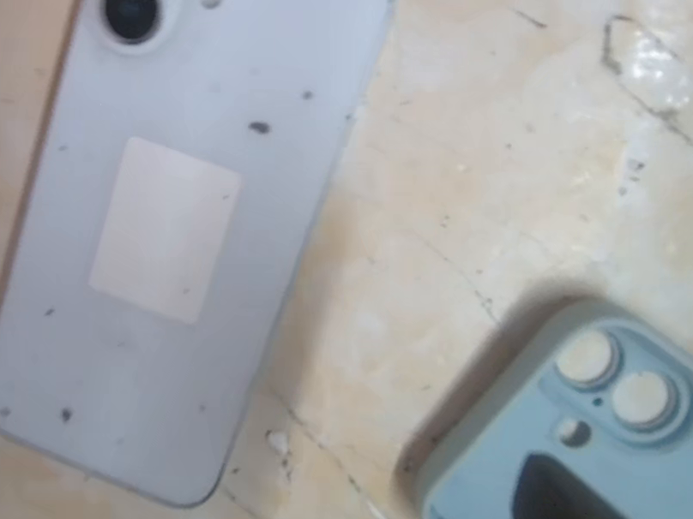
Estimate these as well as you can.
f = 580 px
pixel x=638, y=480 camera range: 0.18 meters
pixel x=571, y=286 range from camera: 0.16 meters
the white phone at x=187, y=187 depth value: 0.14 meters
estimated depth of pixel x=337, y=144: 0.14 meters
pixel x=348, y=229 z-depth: 0.15 meters
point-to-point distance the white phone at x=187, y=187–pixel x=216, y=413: 0.06 meters
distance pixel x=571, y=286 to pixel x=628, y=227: 0.02 meters
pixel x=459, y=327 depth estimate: 0.16 meters
